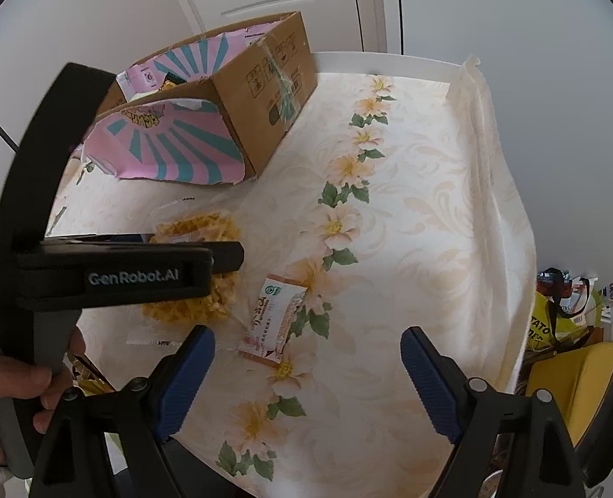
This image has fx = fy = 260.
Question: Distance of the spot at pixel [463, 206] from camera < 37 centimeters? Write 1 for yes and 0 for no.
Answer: 1

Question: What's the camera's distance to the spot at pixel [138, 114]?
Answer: 16.2 centimeters

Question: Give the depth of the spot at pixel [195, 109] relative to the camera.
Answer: 14.1 centimeters

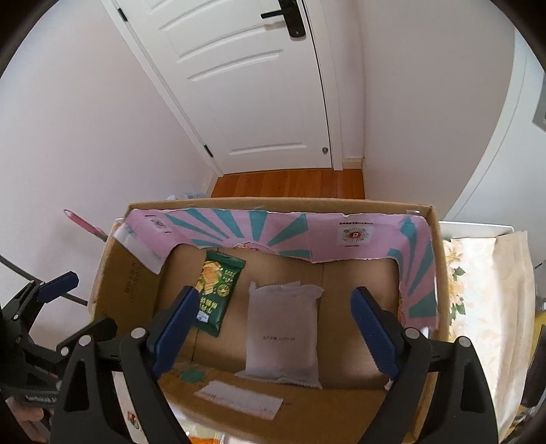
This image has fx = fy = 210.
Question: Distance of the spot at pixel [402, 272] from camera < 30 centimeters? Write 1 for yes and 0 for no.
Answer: 1

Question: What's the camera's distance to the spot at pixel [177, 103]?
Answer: 89.2 centimeters

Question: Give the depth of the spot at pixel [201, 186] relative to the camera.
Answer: 129.3 centimeters

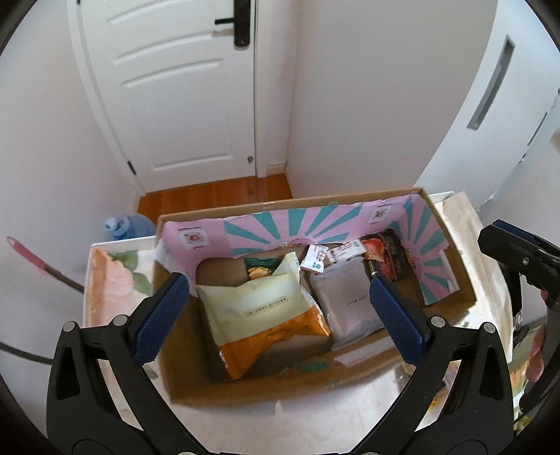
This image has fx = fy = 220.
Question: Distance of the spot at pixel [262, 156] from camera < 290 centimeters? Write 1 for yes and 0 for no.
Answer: 1

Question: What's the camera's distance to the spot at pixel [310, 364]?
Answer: 17.0 centimeters

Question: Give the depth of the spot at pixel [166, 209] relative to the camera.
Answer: 117.8 centimeters

